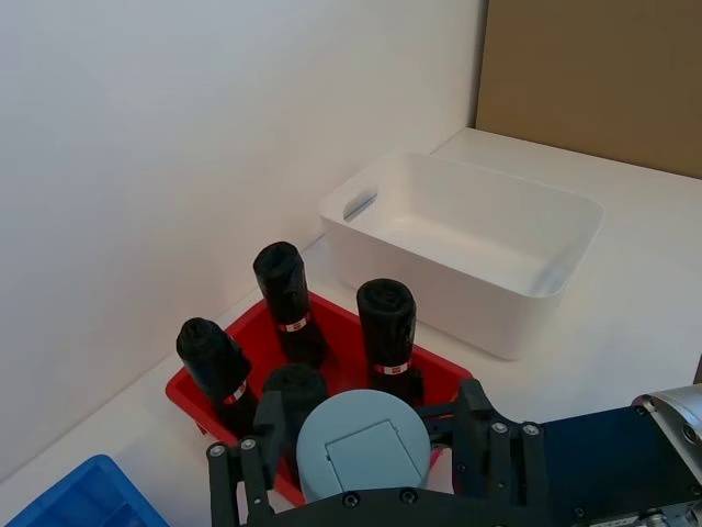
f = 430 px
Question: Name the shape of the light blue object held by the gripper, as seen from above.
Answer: round

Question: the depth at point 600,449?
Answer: Approximately 191 mm.

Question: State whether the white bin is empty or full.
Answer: empty

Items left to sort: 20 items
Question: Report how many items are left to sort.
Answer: There are 20 items left to sort.

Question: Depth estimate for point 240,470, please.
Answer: It's roughly 155 mm from the lens.

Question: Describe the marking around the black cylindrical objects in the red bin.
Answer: a red and white band

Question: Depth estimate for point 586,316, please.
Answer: Depth: 523 mm.

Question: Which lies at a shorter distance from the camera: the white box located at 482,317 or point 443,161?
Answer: the white box located at 482,317

